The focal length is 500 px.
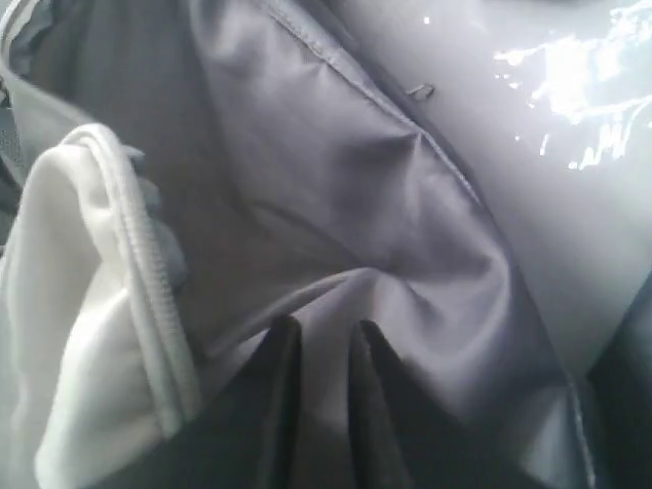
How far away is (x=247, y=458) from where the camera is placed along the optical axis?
6.6 cm

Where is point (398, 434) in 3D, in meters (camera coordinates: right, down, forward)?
(0.010, 0.027, 0.075)

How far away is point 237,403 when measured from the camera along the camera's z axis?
3.21 inches

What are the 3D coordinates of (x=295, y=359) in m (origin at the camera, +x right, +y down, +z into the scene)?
(-0.006, 0.023, 0.101)

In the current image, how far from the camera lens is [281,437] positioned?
3.32 inches

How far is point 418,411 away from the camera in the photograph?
0.081 meters

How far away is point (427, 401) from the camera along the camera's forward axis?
85mm

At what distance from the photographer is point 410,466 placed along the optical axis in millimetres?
66

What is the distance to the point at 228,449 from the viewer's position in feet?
0.225

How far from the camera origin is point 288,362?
96mm

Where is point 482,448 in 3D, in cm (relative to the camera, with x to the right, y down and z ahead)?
(2.2, 2.8, 7.2)

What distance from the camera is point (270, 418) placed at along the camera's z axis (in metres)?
0.078
